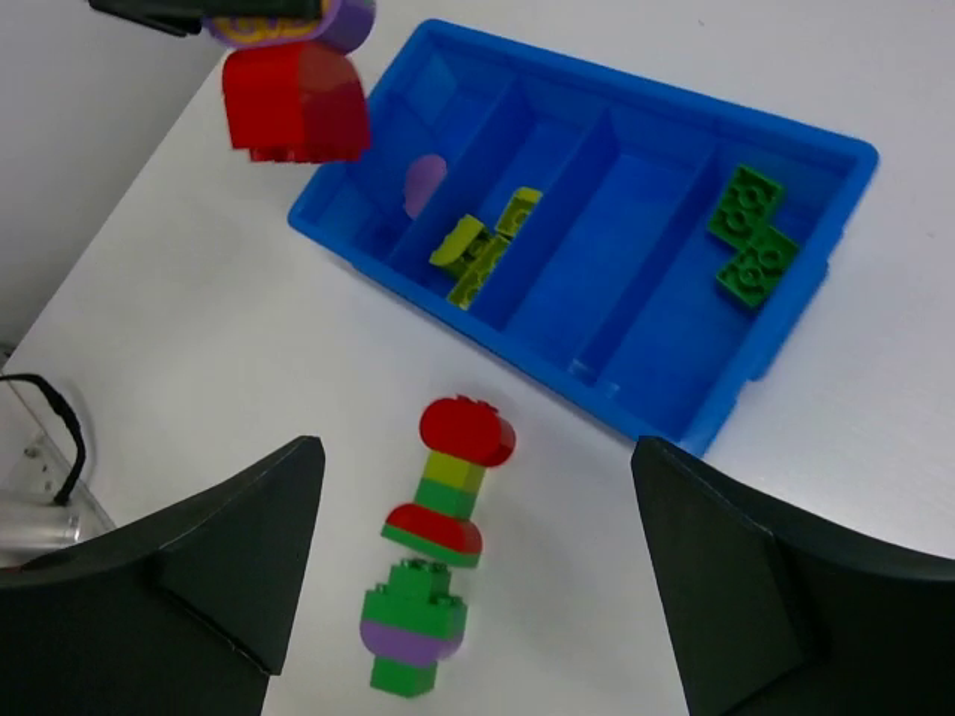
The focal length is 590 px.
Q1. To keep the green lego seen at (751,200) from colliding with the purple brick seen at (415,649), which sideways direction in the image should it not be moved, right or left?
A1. left

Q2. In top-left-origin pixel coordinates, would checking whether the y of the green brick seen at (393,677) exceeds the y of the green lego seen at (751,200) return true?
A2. yes

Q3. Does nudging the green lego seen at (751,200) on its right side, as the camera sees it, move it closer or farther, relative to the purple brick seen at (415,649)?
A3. closer

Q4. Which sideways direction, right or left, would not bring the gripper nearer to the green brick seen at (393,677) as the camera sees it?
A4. right

